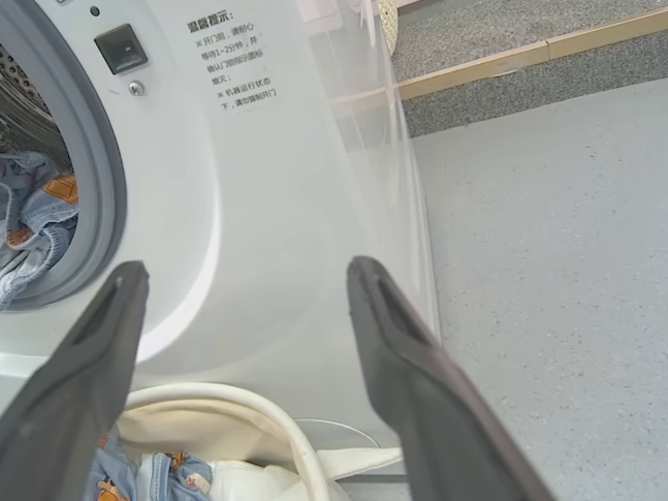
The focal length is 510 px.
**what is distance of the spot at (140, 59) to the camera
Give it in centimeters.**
Its depth is about 25.5 centimeters.

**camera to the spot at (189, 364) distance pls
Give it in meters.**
Looks like 0.424 meters.

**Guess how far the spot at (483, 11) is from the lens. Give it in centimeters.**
Somewhere near 102.2 centimeters.

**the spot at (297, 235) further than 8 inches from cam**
Yes.

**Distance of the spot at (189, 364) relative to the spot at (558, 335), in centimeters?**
That's roughly 43.5 centimeters.

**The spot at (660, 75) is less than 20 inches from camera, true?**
No.

